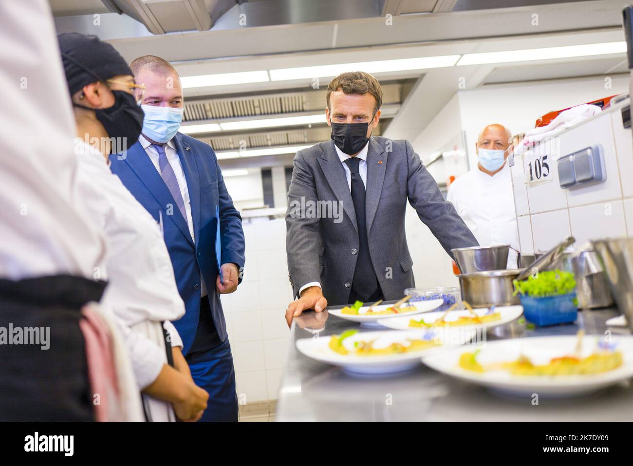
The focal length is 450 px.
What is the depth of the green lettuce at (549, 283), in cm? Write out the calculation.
Edges: (514, 289), (575, 280)
True span ≈ 11.5 cm
Span in pixels = √((575 − 514)² + (289 − 280)²) = 62 px
Depth = focal length × true span / span in pixels = 450 × 11.5 / 62 = 83.5 cm
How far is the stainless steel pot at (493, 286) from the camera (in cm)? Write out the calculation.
Edges: (458, 277), (520, 272)
True span ≈ 13.7 cm
Span in pixels = √((520 − 458)² + (277 − 272)²) = 62 px
Depth = focal length × true span / span in pixels = 450 × 13.7 / 62 = 99.4 cm
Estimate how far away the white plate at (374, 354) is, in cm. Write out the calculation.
Edges: (295, 344), (470, 342)
True span ≈ 26.1 cm
Span in pixels = √((470 − 295)² + (344 − 342)²) = 175 px
Depth = focal length × true span / span in pixels = 450 × 26.1 / 175 = 67.1 cm
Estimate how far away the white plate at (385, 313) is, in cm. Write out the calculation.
Edges: (329, 313), (442, 304)
True span ≈ 26.7 cm
Span in pixels = √((442 − 329)² + (313 − 304)²) = 113 px
Depth = focal length × true span / span in pixels = 450 × 26.7 / 113 = 106.3 cm
